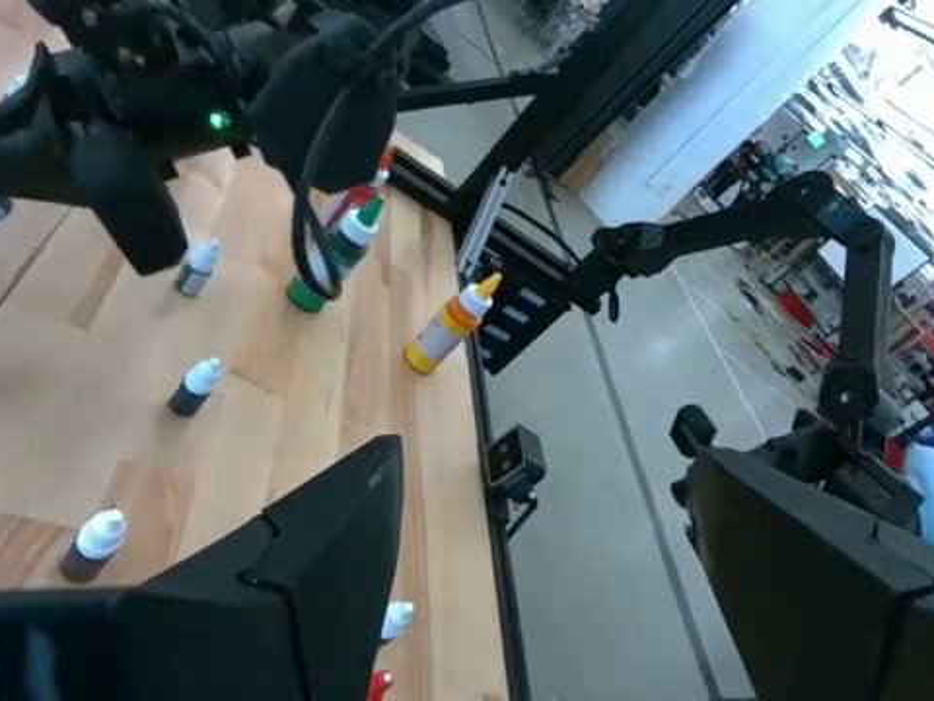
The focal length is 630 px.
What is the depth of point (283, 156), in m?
0.27
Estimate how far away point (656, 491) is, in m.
2.37
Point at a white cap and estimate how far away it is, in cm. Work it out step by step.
Location: (104, 532)
Edges: (83, 554), (123, 514)
Span in pixels = sqrt((123 - 83)^2 + (554 - 514)^2) = 57 px
Physical span: about 2.4 cm
Depth = focal length * physical span / span in pixels = 630 * 2.4 / 57 = 26.5 cm
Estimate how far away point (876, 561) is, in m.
0.07
